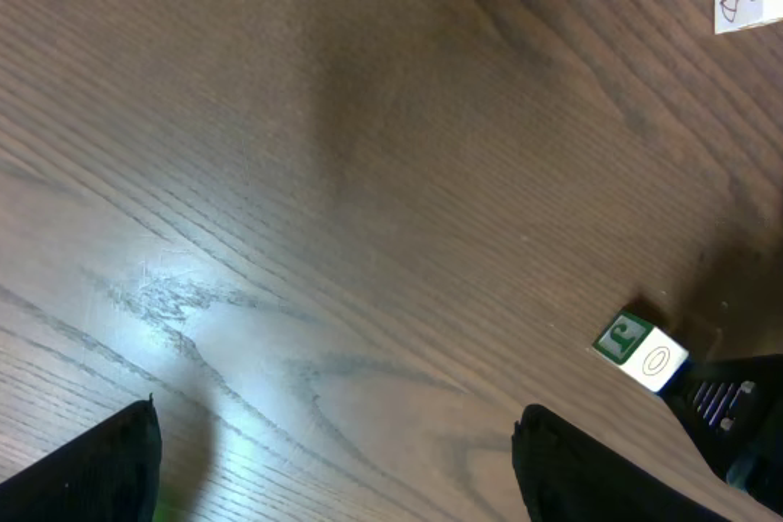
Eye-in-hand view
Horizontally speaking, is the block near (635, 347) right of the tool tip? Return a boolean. True
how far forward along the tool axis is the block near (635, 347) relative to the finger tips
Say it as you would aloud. Six inches.
